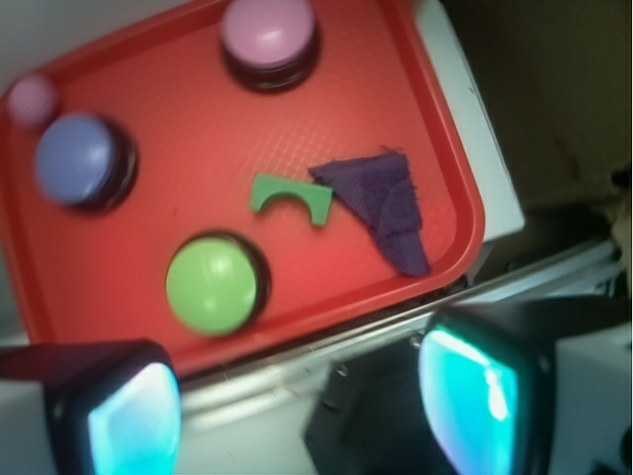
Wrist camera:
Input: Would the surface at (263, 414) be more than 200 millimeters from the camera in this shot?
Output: yes
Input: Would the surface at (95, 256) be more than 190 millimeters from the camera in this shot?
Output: yes
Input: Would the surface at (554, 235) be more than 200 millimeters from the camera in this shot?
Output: yes
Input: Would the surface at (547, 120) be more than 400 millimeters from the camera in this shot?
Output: no
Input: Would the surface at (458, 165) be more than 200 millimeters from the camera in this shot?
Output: yes
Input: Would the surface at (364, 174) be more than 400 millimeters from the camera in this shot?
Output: no
